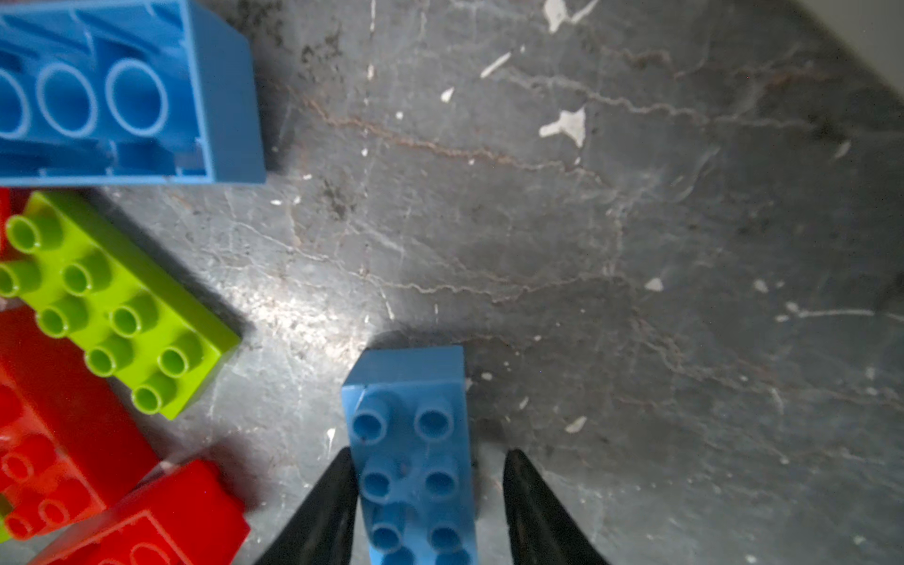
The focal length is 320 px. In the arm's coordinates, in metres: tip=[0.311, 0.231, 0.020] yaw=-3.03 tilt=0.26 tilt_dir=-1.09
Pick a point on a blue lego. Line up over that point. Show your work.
Blue lego: at (403, 389)
Spot straight below the gripper: (429, 463)
Gap right in the picture ≈ -0.006 m
Gap up in the picture ≈ 0.029 m
Picture right, in the arm's axes = (cos(yaw), sin(yaw)) = (cos(-3.03), sin(-3.03)) = (-0.994, -0.111)
Picture up, in the arm's axes = (-sin(yaw), cos(yaw)) = (0.111, -0.994)
Move = gap right × picture right + gap up × picture up = -0.006 × (-0.994, -0.111) + 0.029 × (0.111, -0.994) = (0.009, -0.028) m
New position = tip + move = (0.311, 0.231) + (0.009, -0.028) = (0.320, 0.203) m
Length of the move = √(0.009² + (-0.028)²) = 0.029 m
Lined up to begin with (within 0.02 m)? 0.029 ≥ 0.02, so no
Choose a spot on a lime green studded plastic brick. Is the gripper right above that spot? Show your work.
Lime green studded plastic brick: at (101, 297)
Spot straight below the gripper: (429, 463)
Gap right in the picture ≈ -0.097 m
Gap up in the picture ≈ 0.045 m
Picture right, in the arm's axes = (cos(yaw), sin(yaw)) = (cos(-3.03), sin(-3.03)) = (-0.994, -0.111)
Picture up, in the arm's axes = (-sin(yaw), cos(yaw)) = (0.111, -0.994)
Move = gap right × picture right + gap up × picture up = -0.097 × (-0.994, -0.111) + 0.045 × (0.111, -0.994) = (0.101, -0.034) m
New position = tip + move = (0.311, 0.231) + (0.101, -0.034) = (0.412, 0.197) m
Length of the move = √(0.101² + (-0.034)²) = 0.107 m
Lined up (within 0.02 m)? 0.107 ≥ 0.02, so no
